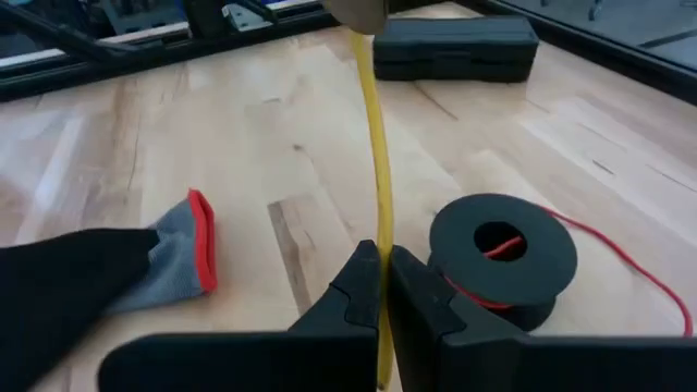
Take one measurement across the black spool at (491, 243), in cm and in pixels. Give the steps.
Physical size ≈ 6.6 cm
Endpoints: (439, 211), (563, 289)
Apparent size = √((563 - 439)² + (289 - 211)²) = 146 px
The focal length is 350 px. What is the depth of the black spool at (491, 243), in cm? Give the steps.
Depth = focal length · physical size / apparent size = 350 · 6.6 / 146 = 15.8 cm
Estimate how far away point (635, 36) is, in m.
2.106
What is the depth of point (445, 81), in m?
0.360
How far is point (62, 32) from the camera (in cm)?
40.4
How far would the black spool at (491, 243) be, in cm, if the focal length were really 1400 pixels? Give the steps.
Depth = focal length · physical size / apparent size = 1400 · 6.6 / 146 = 63.3 cm
